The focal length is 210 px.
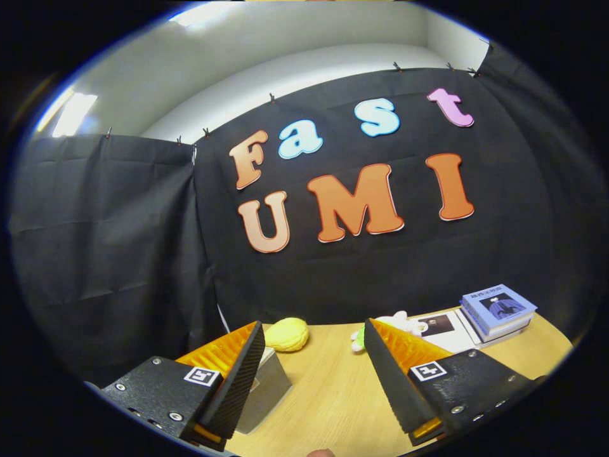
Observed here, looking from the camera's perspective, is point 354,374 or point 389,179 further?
point 389,179

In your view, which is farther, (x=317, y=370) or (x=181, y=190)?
(x=181, y=190)

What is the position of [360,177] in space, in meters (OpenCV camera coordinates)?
(0.230, -0.247, 0.826)

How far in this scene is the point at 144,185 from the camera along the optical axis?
96.6cm

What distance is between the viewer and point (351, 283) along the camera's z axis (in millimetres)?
839

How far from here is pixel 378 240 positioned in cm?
79.6

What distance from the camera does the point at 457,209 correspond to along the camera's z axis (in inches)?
25.99

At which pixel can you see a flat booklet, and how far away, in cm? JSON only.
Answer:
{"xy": [442, 330], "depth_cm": 42.6}

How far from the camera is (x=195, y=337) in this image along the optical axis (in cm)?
87.1

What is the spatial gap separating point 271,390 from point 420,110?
1.257 metres

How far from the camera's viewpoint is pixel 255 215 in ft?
3.446

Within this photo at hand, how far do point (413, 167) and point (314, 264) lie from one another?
0.647m

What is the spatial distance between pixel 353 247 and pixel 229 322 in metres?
0.962

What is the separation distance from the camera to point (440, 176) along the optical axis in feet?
2.252

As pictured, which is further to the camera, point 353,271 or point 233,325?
point 233,325

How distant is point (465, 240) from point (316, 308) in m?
0.741

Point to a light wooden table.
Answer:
(332, 393)

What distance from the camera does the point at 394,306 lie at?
0.756 metres

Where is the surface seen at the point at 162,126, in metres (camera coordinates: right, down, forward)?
(-1.796, -1.492, 1.848)
